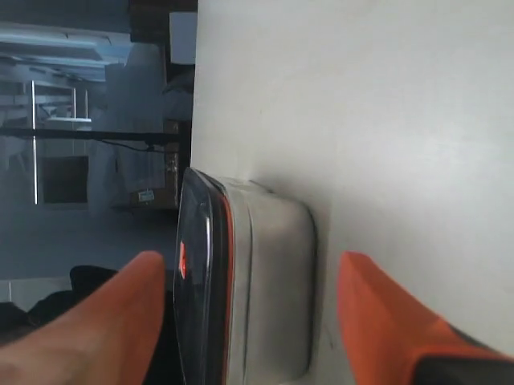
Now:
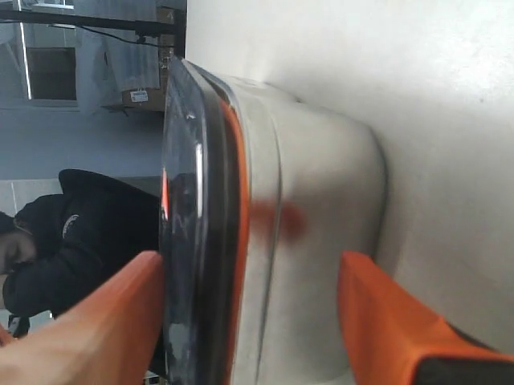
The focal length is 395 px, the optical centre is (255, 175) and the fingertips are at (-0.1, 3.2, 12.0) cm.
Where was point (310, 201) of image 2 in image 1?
[269, 248]
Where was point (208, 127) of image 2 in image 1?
[213, 210]
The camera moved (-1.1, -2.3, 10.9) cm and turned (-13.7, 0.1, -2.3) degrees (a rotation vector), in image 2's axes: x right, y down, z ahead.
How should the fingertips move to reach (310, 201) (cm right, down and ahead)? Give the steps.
Match in image 1: (269, 248)
Lens distortion: small
With the camera's turn undone = (269, 248) rotated by (13.7, -0.1, 2.3) degrees = (267, 153)
Disparity in y = 153 - 201 = -48 px
Pixels from centre = 153 - 175 = -22 px
Depth = (focal length * move down - pixels from centre * move ahead) / disparity = (395 * (-2.3) - (-22) * 10.9) / (-48) = (-908.5 - (-239.8)) / (-48) = -668.7 / (-48) = 13.9 cm
Right of the camera = (x - centre x) * depth / focal length = (310 - 255) * 13.9 / 395 = 1.9 cm
Down from the camera = (y - centre y) * depth / focal length = (201 - 175) * 13.9 / 395 = 0.9 cm
From the fingertips = (right, down, depth) - fingertips = (1.9, 0.9, 13.9) - (-0.1, 3.2, 12.0) = (2.0, -2.3, 1.9) cm
Between the fingers? no
